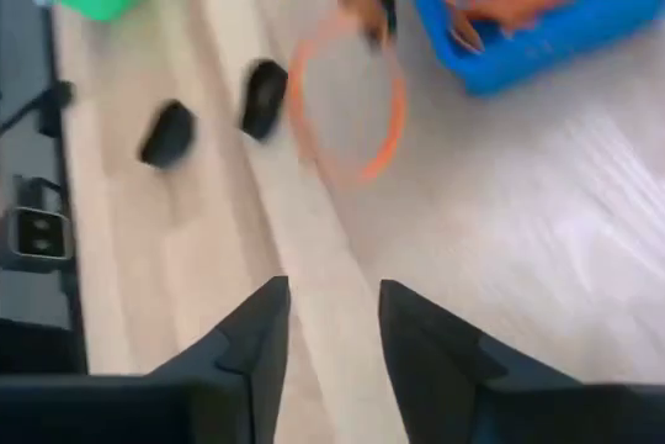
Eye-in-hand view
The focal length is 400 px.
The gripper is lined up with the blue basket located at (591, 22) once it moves 4.3 inches to the right and 3.0 inches up.
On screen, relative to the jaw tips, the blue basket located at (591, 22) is higher.
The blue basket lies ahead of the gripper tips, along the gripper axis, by 3.4 inches.
